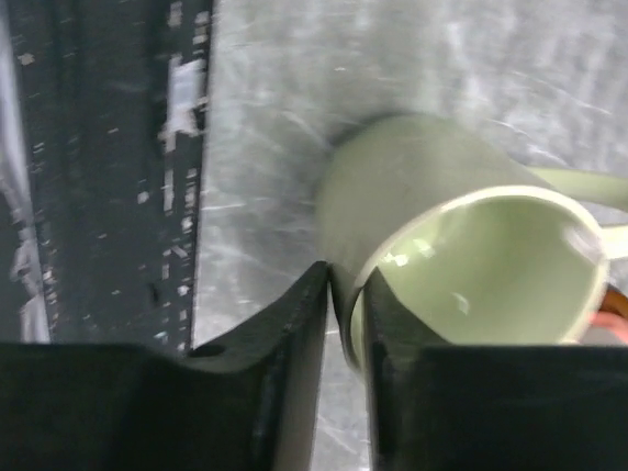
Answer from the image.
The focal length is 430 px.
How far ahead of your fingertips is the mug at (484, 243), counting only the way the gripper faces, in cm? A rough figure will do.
about 3 cm

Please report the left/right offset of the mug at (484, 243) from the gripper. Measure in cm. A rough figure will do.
right 6 cm

